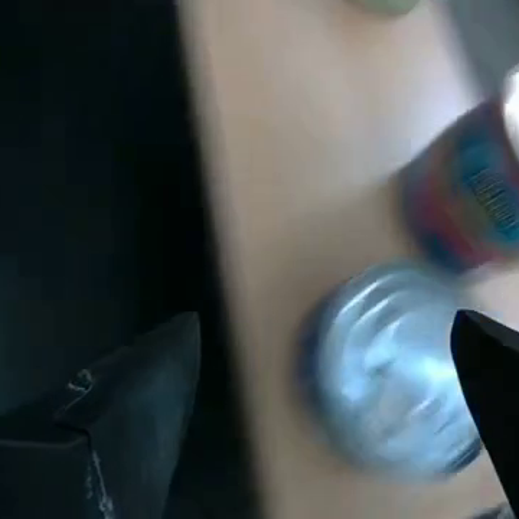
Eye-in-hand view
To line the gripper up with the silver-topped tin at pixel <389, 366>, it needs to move 27 mm to the right.
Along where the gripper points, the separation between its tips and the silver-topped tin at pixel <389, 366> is 62 mm.
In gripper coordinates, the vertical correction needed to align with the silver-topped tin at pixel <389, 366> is 50 mm down.
